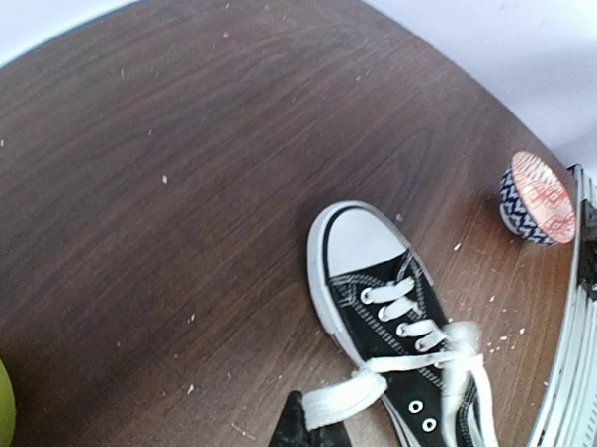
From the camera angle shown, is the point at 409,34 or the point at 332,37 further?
the point at 409,34

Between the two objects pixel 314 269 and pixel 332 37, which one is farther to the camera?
pixel 332 37

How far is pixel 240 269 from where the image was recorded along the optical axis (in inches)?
9.26

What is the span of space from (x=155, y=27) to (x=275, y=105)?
20.1 centimetres

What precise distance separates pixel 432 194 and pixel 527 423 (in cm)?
25.7

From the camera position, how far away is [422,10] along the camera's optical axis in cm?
50.7

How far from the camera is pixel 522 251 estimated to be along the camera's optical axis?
1.075 ft

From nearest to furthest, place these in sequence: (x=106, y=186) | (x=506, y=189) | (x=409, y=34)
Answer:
(x=106, y=186) → (x=506, y=189) → (x=409, y=34)

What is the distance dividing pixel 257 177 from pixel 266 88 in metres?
0.12

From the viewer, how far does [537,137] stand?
476mm

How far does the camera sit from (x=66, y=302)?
18.8 cm

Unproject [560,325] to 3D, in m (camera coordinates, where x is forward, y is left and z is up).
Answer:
(0.296, -0.310, -0.118)

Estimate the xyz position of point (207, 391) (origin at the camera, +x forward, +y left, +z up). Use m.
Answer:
(0.190, 0.060, -0.107)

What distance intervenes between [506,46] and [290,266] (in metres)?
0.55

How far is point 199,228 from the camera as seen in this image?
0.792ft

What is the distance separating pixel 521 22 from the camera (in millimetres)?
414

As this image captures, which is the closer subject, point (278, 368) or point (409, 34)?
point (278, 368)

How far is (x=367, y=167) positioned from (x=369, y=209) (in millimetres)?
84

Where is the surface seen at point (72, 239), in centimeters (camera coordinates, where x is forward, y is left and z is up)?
(20.9, 16.8, -1.0)

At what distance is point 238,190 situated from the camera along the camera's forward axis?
0.869 feet

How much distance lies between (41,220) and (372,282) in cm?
25.2

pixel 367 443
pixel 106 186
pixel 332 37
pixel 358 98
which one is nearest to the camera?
pixel 367 443

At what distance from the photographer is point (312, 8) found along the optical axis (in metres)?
0.45
